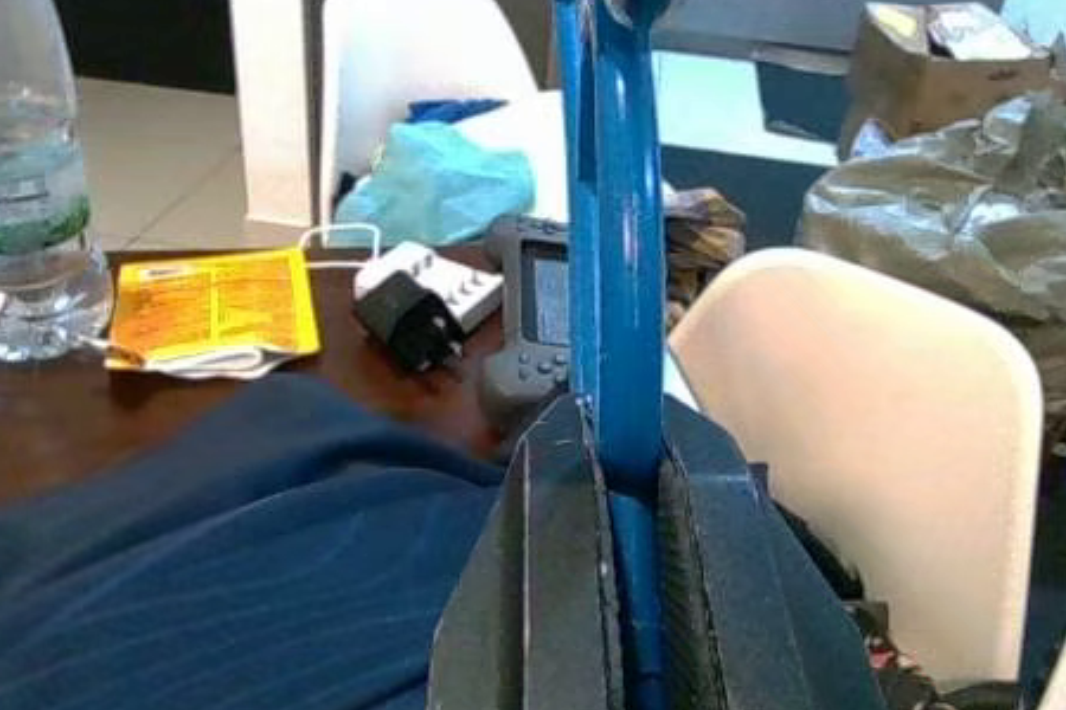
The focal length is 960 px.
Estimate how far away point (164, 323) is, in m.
0.56
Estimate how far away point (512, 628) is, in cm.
7.3
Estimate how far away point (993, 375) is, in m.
0.59
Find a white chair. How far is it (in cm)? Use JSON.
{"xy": [858, 429], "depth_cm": 64.8}
